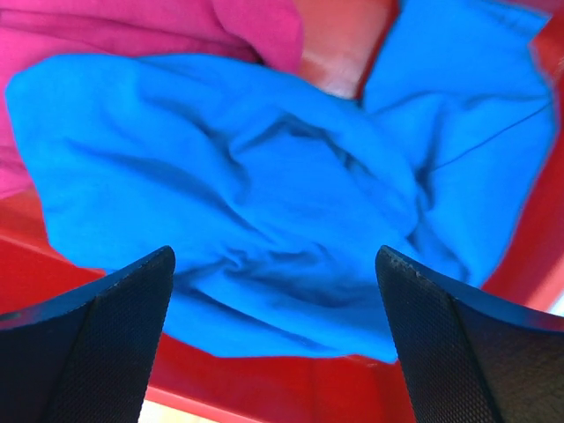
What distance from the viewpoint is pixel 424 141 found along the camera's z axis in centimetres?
18.7

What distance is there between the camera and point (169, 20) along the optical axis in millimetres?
158

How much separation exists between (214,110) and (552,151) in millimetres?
185

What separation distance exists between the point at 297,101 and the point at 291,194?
0.05 meters

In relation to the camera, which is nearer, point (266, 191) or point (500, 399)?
point (500, 399)

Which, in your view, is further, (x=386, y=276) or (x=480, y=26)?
(x=480, y=26)

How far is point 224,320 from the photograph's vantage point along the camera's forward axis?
0.21 meters

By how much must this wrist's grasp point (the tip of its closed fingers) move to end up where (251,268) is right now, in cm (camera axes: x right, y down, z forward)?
(-1.4, 1.3, 4.8)

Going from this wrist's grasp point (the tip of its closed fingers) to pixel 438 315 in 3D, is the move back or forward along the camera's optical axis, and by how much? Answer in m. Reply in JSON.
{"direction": "back", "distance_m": 0.054}

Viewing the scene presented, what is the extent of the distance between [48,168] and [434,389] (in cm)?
19.0

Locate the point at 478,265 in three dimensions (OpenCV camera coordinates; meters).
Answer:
(0.113, 0.031, 0.190)

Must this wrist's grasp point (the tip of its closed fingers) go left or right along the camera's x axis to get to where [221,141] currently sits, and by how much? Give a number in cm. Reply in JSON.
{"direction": "left", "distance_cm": 2.7}

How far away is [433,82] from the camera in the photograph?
7.32 inches

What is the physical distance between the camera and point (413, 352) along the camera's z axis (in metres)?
0.11

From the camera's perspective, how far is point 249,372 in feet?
0.77

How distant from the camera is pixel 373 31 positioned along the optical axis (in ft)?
0.62

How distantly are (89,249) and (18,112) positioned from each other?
8.4cm

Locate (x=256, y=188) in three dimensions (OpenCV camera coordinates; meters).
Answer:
(-0.011, -0.011, 0.179)

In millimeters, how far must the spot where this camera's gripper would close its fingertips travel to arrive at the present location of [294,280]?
50

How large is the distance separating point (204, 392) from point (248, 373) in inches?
1.36

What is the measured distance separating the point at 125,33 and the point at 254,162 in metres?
0.09

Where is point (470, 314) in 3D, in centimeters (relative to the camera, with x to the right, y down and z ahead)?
(4.5, 2.5, 8.0)

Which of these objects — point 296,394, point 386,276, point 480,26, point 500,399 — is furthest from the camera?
point 296,394

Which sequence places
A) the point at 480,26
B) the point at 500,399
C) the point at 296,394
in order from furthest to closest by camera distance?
the point at 296,394, the point at 480,26, the point at 500,399

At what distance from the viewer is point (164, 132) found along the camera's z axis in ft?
0.54

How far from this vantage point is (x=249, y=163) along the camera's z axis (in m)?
0.18
